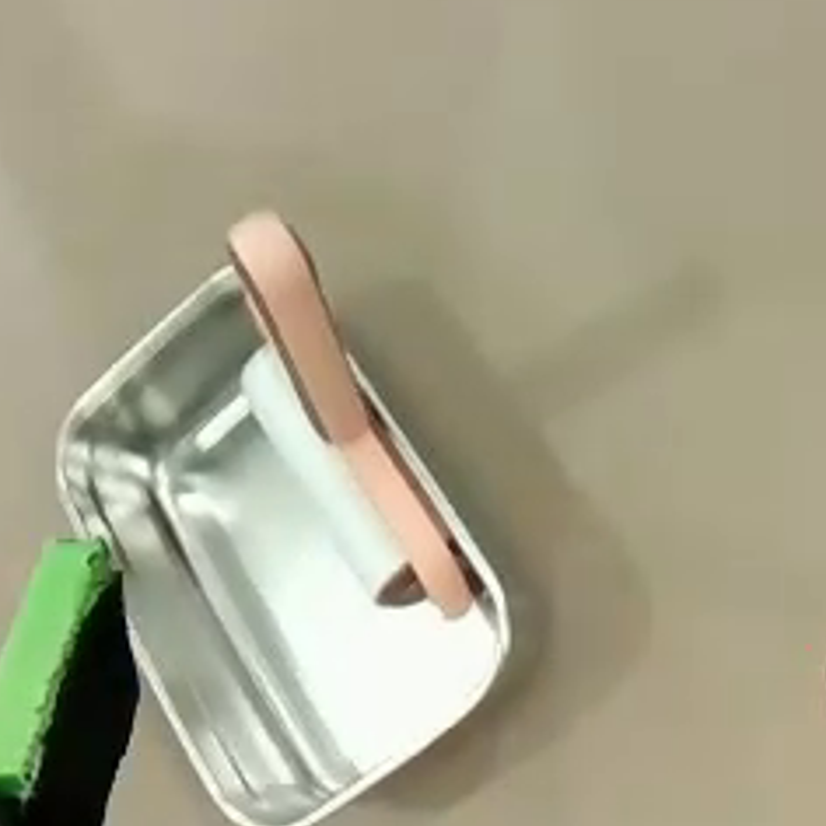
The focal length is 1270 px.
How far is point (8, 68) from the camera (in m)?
0.63
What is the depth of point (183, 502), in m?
0.50
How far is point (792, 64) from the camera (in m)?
0.46
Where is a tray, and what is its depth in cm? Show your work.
Location: (299, 687)
Edge pixels: (137, 344), (402, 761)
Apparent size = sqrt((402 - 137)^2 + (761 - 344)^2) = 494 px
Physical size: about 18.1 cm
Depth = focal length * physical size / apparent size = 1270 * 18.1 / 494 = 46.5 cm
